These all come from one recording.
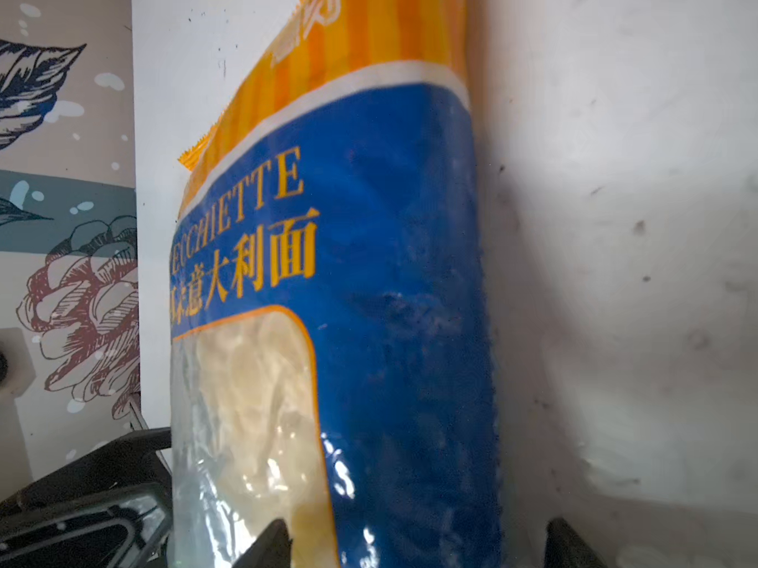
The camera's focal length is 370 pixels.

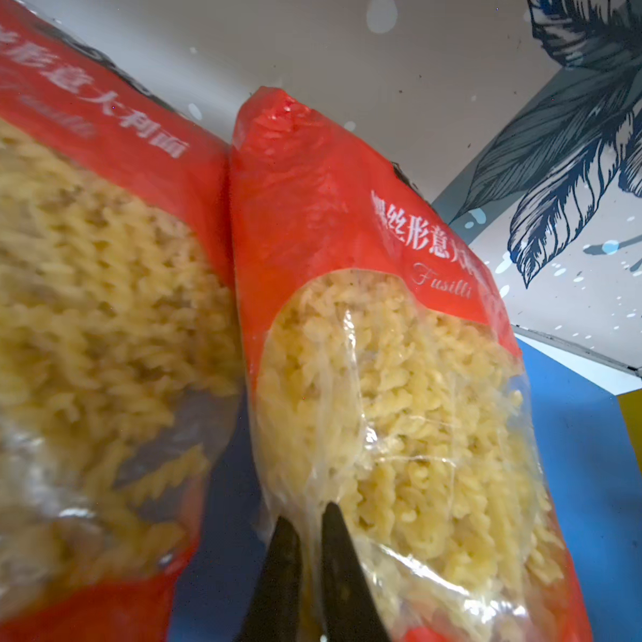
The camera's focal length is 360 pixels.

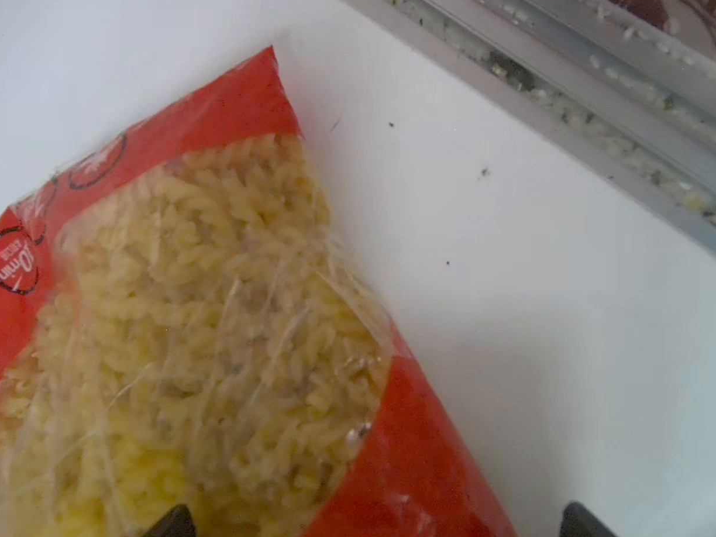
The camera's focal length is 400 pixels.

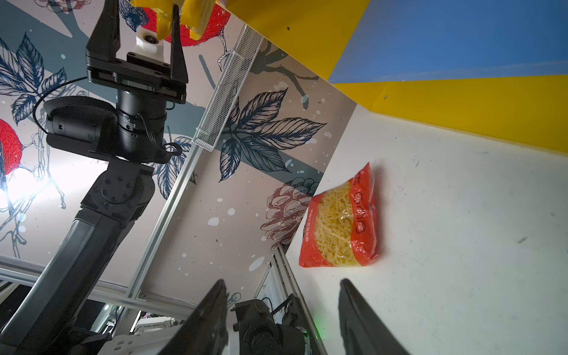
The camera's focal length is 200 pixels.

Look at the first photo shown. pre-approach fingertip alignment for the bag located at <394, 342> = 0.4 centimeters to the left, 4.7 centimeters up
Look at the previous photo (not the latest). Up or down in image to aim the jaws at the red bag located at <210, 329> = Up
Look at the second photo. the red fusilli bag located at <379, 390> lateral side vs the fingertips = Right
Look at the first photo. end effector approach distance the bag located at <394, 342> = 1.0 centimeters
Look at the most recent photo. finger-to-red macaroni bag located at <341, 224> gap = 31.8 centimeters
